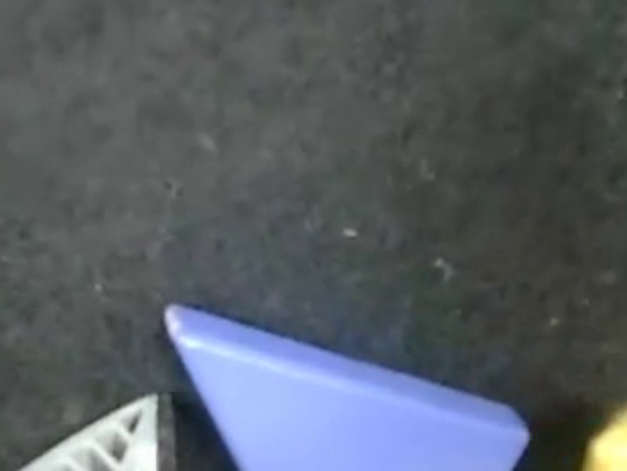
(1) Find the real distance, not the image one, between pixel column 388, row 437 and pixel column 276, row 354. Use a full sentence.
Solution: Going straight from pixel column 388, row 437 to pixel column 276, row 354 covers 1.7 centimeters.
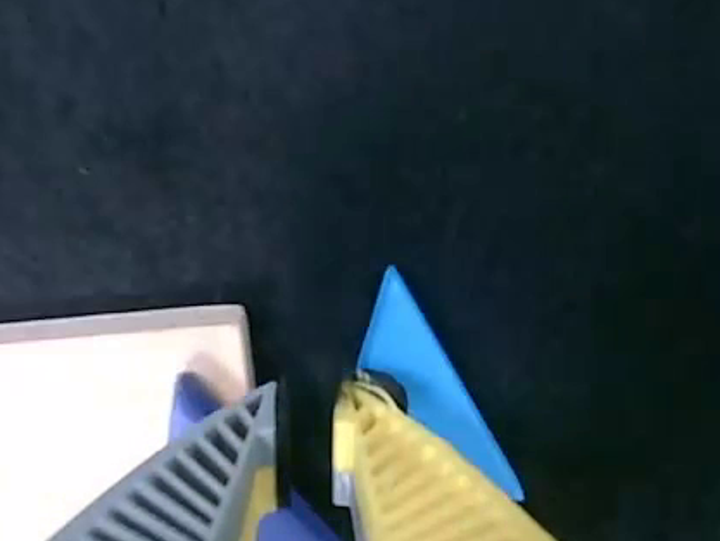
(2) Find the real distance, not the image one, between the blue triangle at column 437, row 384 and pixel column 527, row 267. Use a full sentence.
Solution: Going straight from the blue triangle at column 437, row 384 to pixel column 527, row 267 covers 2.3 centimeters.
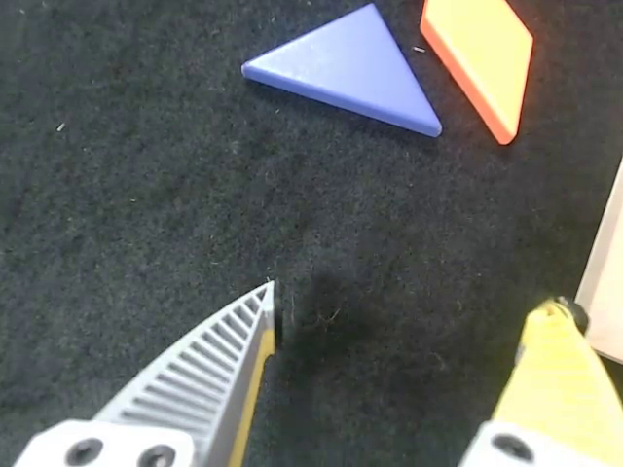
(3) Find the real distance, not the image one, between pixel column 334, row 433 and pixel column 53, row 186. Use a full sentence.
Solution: Going straight from pixel column 334, row 433 to pixel column 53, row 186 covers 11.9 centimeters.
